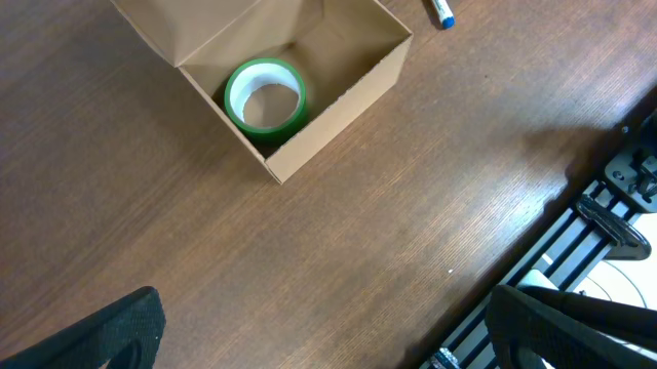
(1) How far is pixel (314, 207) from me, looking through this camera?
[A] 84cm
[B] 39cm
Solution: [B] 39cm
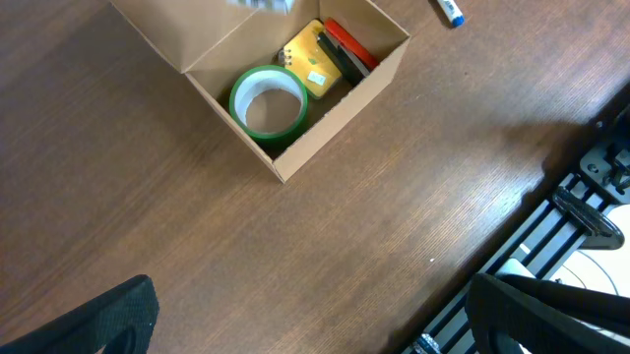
(2) How far is pixel (336, 212) from me, looking through this camera?
[A] 39cm
[B] 20cm
Solution: [A] 39cm
